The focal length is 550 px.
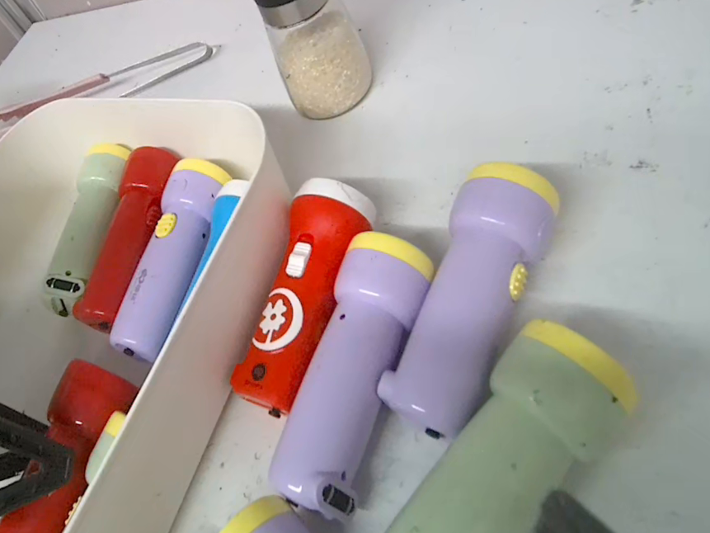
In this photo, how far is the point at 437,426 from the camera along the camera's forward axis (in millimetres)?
247

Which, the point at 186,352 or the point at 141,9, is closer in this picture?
the point at 186,352

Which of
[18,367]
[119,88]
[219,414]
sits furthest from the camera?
[119,88]

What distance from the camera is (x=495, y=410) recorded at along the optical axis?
23.5cm

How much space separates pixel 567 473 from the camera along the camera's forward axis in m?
0.25

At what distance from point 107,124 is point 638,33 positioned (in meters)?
0.35

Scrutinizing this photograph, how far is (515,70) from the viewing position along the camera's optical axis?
0.37m

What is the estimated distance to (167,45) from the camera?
53.0 cm

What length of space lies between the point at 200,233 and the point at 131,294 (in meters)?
0.06

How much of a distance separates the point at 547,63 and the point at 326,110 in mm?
143

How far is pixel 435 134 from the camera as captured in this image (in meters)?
0.36

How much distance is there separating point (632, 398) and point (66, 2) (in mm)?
779

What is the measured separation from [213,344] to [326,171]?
149mm

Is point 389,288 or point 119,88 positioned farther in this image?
point 119,88

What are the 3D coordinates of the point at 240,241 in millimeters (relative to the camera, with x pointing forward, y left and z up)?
(275, 59, 13)

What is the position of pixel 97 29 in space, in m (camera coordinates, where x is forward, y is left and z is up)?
(0.603, 0.310, 0.266)

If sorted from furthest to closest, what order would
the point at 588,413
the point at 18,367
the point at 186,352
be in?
the point at 18,367 → the point at 186,352 → the point at 588,413

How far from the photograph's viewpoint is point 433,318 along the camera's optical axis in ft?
0.86

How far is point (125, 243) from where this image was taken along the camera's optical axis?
0.34m

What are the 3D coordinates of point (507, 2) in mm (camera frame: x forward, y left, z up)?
(408, -106, 178)

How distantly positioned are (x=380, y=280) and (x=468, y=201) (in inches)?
2.20

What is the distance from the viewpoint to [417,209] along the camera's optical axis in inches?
13.31

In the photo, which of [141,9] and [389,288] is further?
[141,9]
